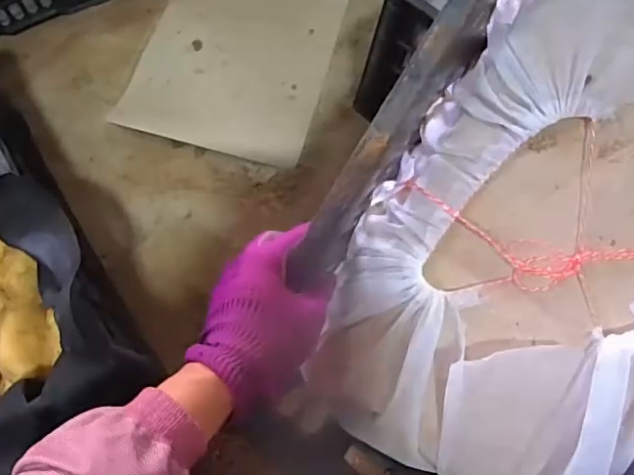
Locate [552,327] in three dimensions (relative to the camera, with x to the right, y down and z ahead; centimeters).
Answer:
(15.6, 5.5, 37.2)

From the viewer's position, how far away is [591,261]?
1.156 feet

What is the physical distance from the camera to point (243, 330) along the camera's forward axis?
1.218 feet

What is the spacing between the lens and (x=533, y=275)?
0.369m

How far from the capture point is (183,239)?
0.781 m

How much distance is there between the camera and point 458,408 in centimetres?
41.1

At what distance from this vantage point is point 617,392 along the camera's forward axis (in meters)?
0.347

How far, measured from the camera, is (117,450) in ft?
0.981

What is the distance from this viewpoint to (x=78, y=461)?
296 millimetres

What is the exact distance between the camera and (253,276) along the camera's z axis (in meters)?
0.393
